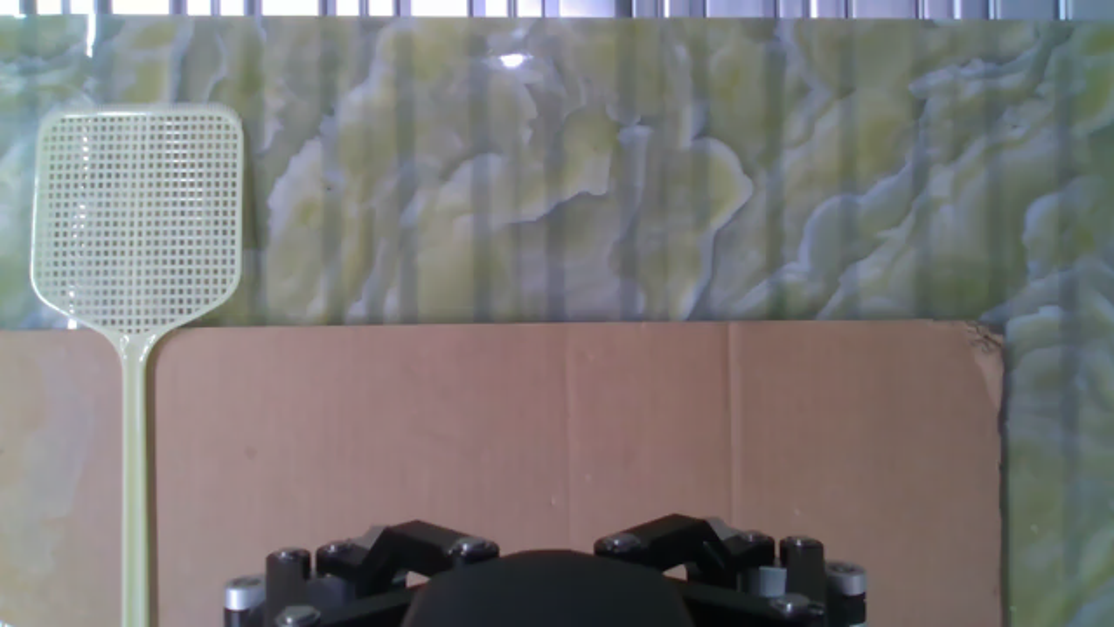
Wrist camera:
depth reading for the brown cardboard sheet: 16.3 inches
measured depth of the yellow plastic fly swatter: 16.3 inches
